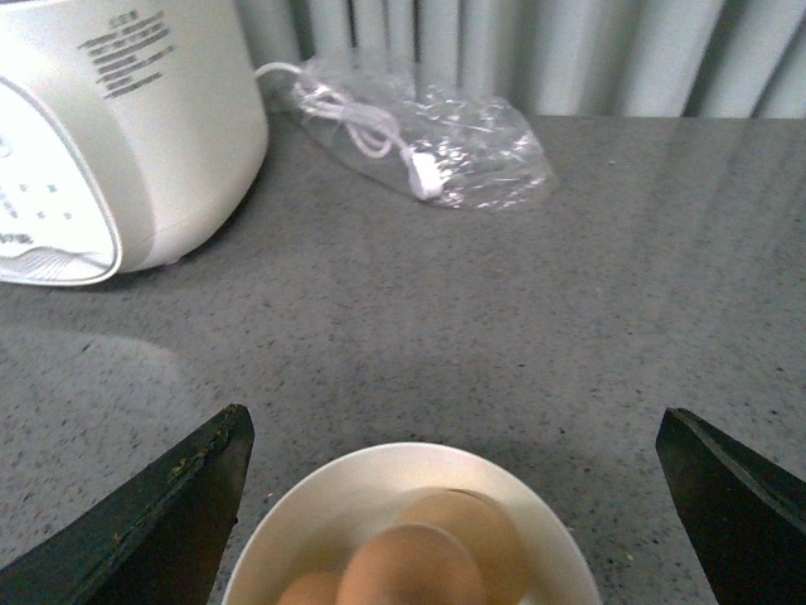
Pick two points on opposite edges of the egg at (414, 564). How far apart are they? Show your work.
Actual size ≈ 3.5 cm
Edge pixels: (348, 564), (476, 564)
Apparent size = 476 - 348 = 128 px
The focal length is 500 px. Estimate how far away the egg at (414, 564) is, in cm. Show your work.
Distance = focal length · actual size / apparent size = 500 · 3.5 / 128 = 13.7 cm
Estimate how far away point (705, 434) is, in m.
0.089
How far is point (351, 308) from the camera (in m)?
0.316
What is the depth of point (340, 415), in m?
0.259
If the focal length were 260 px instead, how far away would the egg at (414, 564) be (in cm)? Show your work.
Distance = focal length · actual size / apparent size = 260 · 3.5 / 128 = 7.1 cm
